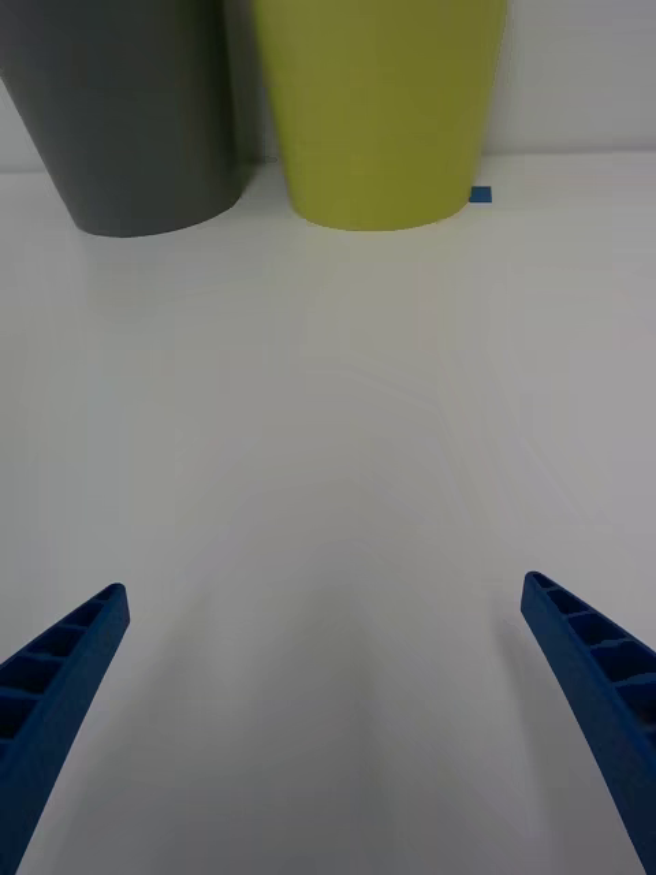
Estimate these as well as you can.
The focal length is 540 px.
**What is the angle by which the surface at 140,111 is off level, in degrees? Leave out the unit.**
84

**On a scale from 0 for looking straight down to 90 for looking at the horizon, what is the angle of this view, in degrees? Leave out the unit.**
47

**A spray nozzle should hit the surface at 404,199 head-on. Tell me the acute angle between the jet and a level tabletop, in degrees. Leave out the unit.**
6

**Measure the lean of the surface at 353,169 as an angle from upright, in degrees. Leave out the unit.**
7

